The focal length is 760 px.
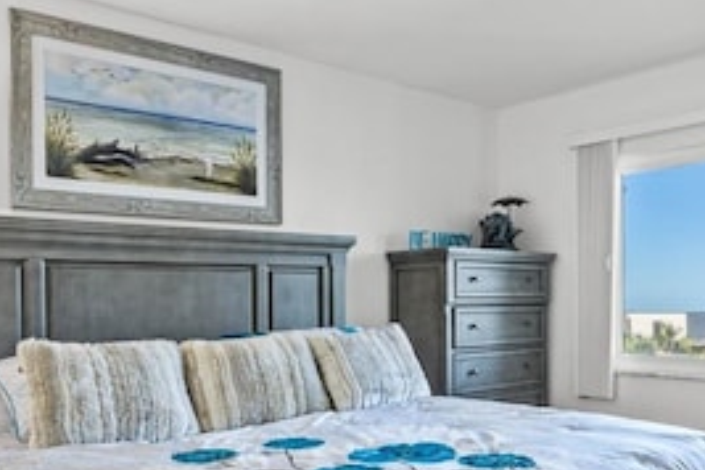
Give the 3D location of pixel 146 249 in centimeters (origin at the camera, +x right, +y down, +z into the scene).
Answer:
(-83, 7, 306)

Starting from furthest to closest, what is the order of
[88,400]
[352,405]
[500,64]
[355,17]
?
1. [500,64]
2. [355,17]
3. [352,405]
4. [88,400]

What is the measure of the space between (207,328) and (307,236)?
0.66 metres

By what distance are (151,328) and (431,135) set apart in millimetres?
2259

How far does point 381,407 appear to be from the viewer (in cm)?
288

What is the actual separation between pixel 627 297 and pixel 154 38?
2869 millimetres

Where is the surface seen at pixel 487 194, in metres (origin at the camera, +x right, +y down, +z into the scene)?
(0.86, -0.23, 4.96)

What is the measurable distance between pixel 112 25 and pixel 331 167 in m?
1.28

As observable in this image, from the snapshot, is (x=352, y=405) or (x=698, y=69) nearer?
(x=352, y=405)

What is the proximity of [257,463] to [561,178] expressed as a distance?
3.22 meters

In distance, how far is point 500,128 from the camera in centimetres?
501

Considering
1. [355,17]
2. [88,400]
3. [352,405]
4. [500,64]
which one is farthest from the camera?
[500,64]

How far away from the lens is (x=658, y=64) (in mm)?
4168

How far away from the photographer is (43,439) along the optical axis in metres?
2.12

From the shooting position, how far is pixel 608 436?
2110mm

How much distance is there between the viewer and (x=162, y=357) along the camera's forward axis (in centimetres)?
254

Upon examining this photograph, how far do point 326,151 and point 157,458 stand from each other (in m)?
2.32

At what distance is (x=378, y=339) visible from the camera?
318 centimetres

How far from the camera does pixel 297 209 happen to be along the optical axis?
3866 millimetres

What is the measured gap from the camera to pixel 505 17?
3.50 metres

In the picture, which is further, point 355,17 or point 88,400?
point 355,17

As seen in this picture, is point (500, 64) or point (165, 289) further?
point (500, 64)

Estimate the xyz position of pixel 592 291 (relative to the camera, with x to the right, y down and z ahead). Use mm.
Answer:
(1387, 348, 4400)
